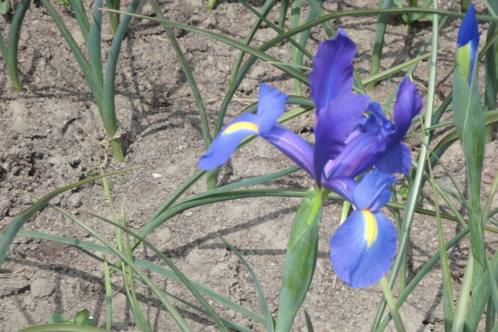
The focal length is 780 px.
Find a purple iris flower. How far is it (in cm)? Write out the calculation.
Location: (339, 154)
Edge pixels: (318, 45), (388, 269)
Size in pixels = sqrt((388 - 318)^2 + (269 - 45)^2) = 235 px
Real size: about 9.7 cm
Distance = focal length * real size / size in pixels = 780 * 9.7 / 235 = 32.2 cm
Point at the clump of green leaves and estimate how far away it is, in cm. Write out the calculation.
Location: (75, 320)
Edge pixels: (48, 321), (94, 323)
Size in pixels = sqrt((94 - 48)^2 + (323 - 321)^2) = 46 px
Real size: about 2.9 cm
Distance = focal length * real size / size in pixels = 780 * 2.9 / 46 = 49.2 cm
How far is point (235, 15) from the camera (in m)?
0.711
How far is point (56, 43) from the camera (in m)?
0.659
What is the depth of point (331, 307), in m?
0.526
